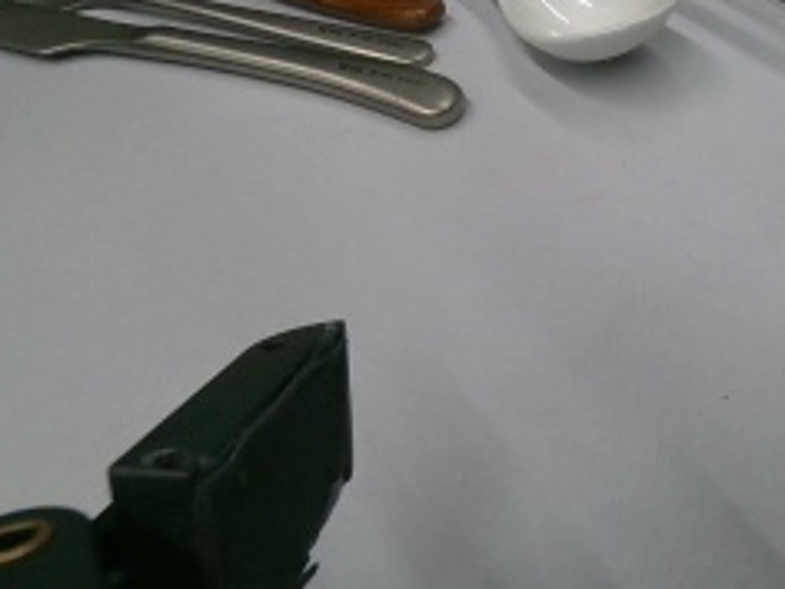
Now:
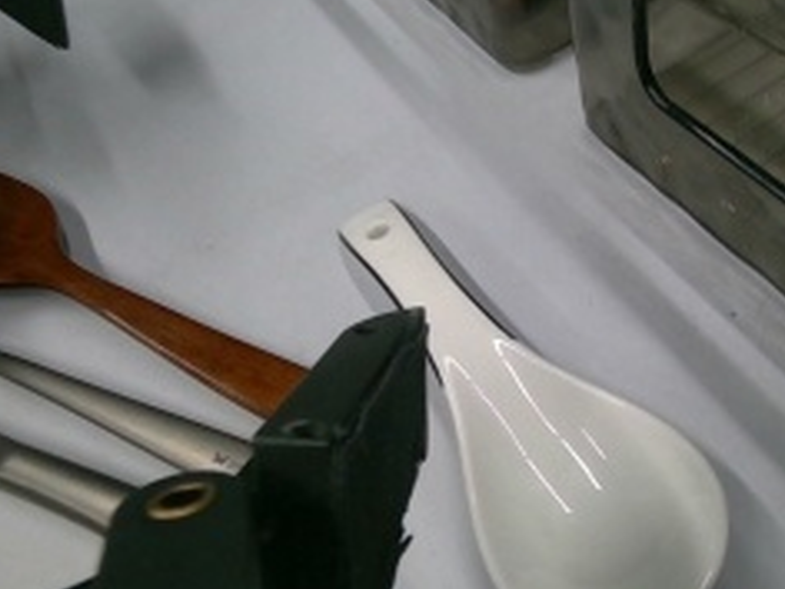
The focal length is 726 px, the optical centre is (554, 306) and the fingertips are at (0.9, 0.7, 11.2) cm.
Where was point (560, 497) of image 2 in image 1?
[564, 10]
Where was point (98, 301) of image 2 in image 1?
out of view
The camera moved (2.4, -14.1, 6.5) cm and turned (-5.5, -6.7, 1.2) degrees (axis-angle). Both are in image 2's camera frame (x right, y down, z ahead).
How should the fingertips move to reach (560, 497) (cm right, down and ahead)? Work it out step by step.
In image 1: (564, 10)
Lens distortion: small
Without the rotation = (564, 10) rotated by (5.5, 6.7, -1.2) degrees = (645, -79)
Parallax in y = -79 - 497 = -576 px
Pixels from centre = -79 - 306 = -385 px
Depth = (focal length · move down - pixels from centre · move ahead) / parallax = (726 · (-14.1) - (-385) · 6.5) / (-576) = (-10236.6 - (-2502.5)) / (-576) = -7734.1 / (-576) = 13.4 cm
Right of the camera = (x - centre x) · depth / focal length = (560 - 554) · 13.4 / 726 = 0.1 cm
Down from the camera = (y - centre y) · depth / focal length = (497 - 306) · 13.4 / 726 = 3.5 cm
Offset = (right, down, depth) - fingertips = (0.1, 3.5, 13.4) - (0.9, 0.7, 11.2) = (-0.8, 2.8, 2.2) cm
Between the fingers? no
